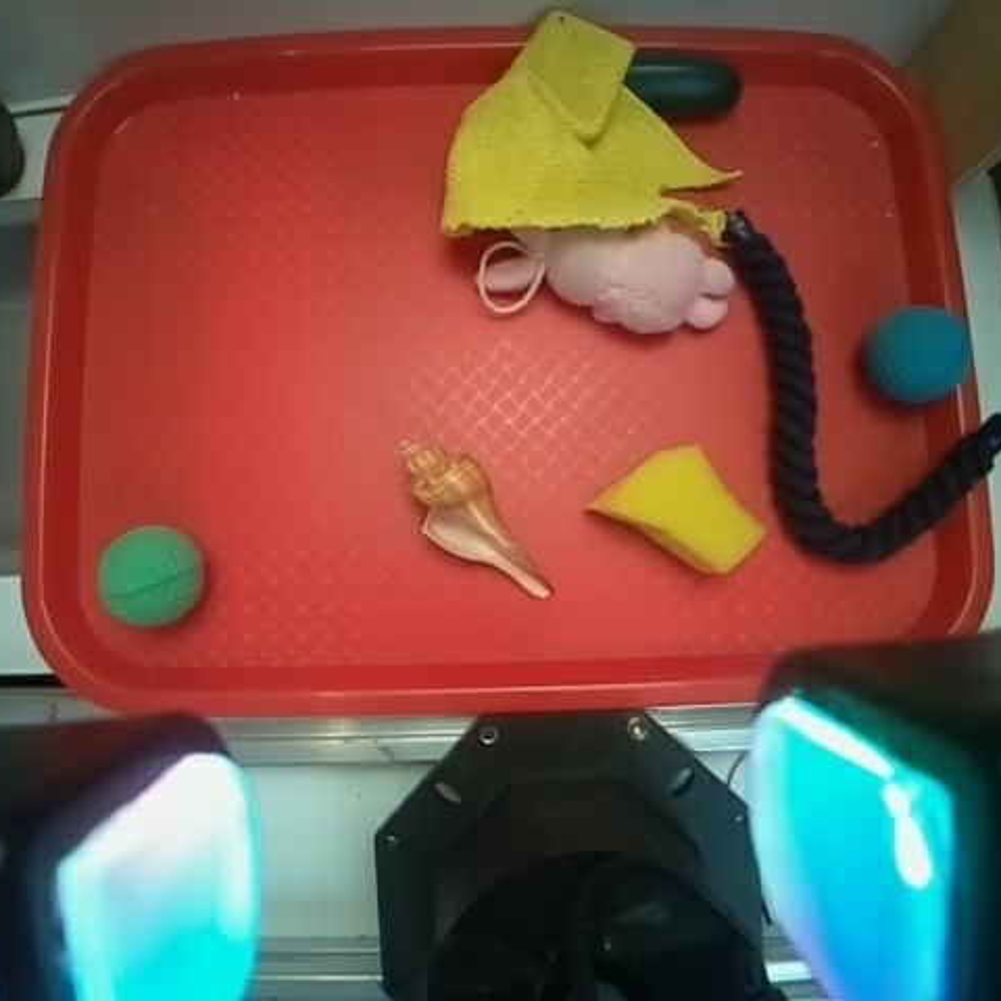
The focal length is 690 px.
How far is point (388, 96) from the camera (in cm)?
31.2
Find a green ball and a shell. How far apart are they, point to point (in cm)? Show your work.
Green ball: pixel (155, 578), depth ≈ 26.0 cm
Shell: pixel (472, 516), depth ≈ 27.3 cm
Difference in the image plane ≈ 12.4 cm
Depth difference = 27.3 − 26.0 = 1.3 cm
Straight-line distance = √(difference in the image plane² + depth difference²) = √(12.4² + 1.3²) = 12.5 cm
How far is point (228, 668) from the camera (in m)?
0.29
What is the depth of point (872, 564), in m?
0.30
